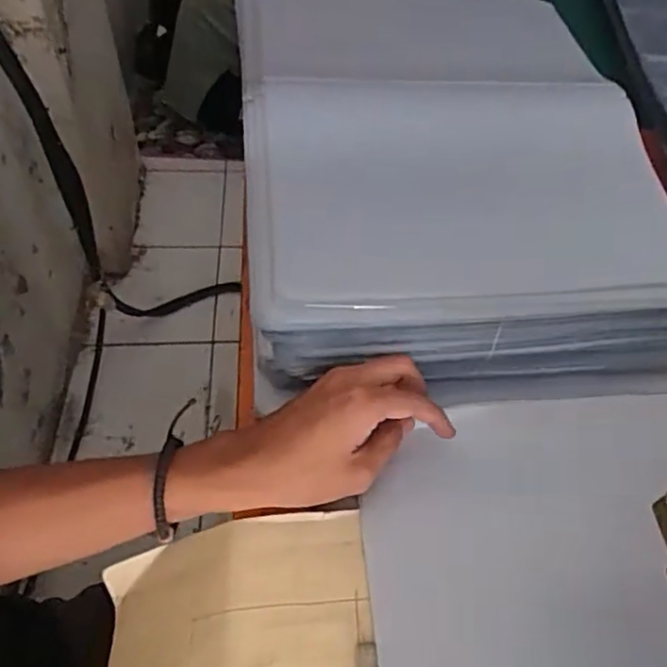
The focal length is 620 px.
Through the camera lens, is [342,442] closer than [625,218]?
Yes

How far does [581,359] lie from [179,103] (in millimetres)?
1630

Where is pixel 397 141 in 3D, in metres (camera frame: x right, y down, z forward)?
(0.053, -0.159, 0.500)

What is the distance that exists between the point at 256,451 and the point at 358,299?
118 mm

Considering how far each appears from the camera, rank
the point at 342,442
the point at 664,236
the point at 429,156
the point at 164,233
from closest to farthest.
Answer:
the point at 342,442, the point at 664,236, the point at 429,156, the point at 164,233

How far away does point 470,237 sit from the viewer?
0.46m

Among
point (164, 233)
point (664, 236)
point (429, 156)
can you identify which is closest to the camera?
point (664, 236)

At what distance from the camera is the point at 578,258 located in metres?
0.45

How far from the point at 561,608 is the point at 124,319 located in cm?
123.5

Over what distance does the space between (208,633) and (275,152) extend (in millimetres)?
350

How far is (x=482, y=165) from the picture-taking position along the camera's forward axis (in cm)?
49.6

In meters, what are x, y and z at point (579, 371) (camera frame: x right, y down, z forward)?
(0.191, 0.029, 0.466)

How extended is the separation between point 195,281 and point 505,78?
107.3 cm

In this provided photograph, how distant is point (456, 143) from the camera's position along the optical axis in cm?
50.1

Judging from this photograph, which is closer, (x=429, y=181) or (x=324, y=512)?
(x=324, y=512)

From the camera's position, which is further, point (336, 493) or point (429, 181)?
point (429, 181)

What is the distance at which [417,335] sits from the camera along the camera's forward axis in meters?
0.42

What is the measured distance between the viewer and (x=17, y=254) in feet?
3.59

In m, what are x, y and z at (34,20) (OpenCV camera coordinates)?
(-0.493, -0.518, 1.032)

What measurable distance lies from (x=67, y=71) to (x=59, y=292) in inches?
17.12

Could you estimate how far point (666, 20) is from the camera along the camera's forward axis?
765 mm

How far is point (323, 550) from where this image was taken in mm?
382

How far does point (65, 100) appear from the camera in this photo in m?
1.15
